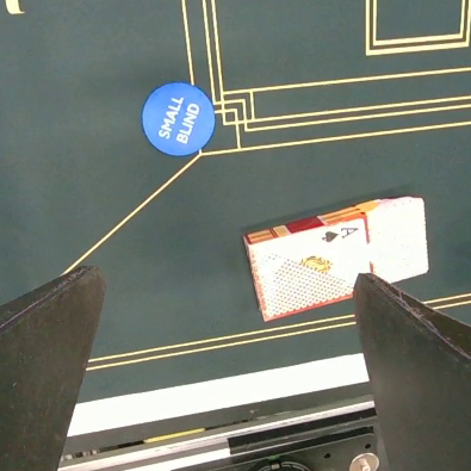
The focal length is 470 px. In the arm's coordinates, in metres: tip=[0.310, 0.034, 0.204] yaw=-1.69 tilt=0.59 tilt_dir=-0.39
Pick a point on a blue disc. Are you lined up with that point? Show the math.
Blue disc: pixel (178, 117)
Where the gripper would land: (190, 167)
Error right in the image ≈ -0.007 m
Error up in the image ≈ 0.034 m
Image right, in the arm's axes = (cos(yaw), sin(yaw)) = (cos(-1.69), sin(-1.69)) = (-0.119, -0.993)
Image up, in the arm's axes = (-sin(yaw), cos(yaw)) = (0.993, -0.119)
Move = error right * image right + error up * image up = -0.007 * (-0.119, -0.993) + 0.034 * (0.993, -0.119) = (0.035, 0.003) m
Target = tip + move = (0.310, 0.034) + (0.035, 0.003) = (0.345, 0.037) m
Length of the move = sqrt(0.035^2 + 0.003^2) = 0.035 m
Lined up (within 0.02 m)? 0.035 >= 0.02, so no
